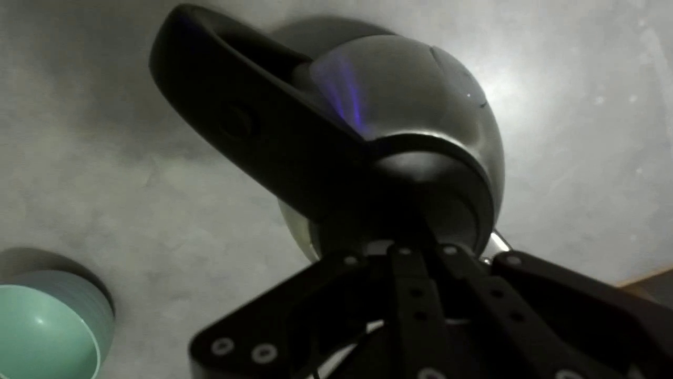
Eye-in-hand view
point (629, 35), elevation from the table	0 cm
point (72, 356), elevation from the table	3 cm
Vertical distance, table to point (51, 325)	2 cm
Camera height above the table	37 cm
